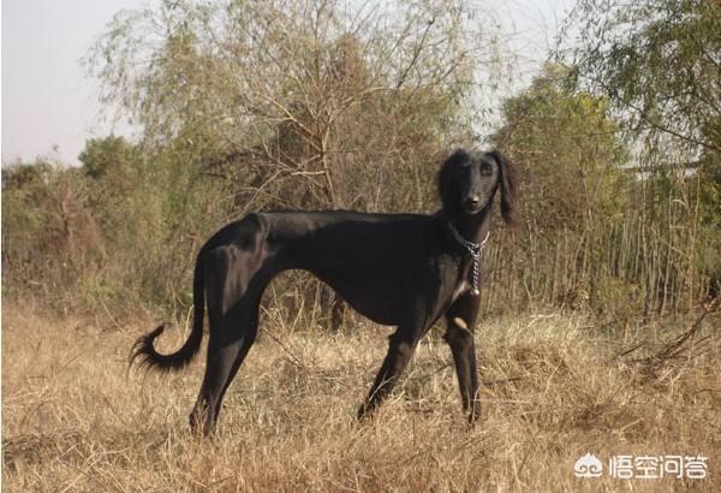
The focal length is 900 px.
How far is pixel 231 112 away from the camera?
30.4 ft

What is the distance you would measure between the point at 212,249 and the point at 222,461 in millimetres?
1314

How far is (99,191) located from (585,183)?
1074cm

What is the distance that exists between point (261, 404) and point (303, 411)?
0.50 meters

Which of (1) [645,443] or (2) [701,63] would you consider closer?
(1) [645,443]

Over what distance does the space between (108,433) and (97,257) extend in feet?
32.3

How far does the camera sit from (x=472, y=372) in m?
4.89

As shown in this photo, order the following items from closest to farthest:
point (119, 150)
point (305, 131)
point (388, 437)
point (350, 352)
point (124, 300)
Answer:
point (388, 437) → point (350, 352) → point (305, 131) → point (124, 300) → point (119, 150)

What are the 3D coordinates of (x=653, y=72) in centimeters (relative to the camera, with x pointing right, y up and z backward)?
(233, 138, -721)

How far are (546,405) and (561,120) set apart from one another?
4213 mm

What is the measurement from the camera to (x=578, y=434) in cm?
471

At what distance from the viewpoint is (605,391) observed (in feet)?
17.1

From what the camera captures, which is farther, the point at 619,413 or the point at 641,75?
the point at 641,75

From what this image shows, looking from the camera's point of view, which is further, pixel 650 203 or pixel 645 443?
pixel 650 203

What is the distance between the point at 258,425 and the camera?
491cm

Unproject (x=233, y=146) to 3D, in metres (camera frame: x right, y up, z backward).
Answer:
(-1.33, 1.06, -9.52)

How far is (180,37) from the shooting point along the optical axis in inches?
370

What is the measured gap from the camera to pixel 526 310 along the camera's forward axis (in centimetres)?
812

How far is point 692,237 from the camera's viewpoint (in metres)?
7.28

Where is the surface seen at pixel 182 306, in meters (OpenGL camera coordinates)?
(-2.07, -0.69, -10.47)

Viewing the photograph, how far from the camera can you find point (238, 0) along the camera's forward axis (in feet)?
29.6

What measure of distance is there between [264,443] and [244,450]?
23 cm

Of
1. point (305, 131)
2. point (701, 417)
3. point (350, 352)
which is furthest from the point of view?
point (305, 131)
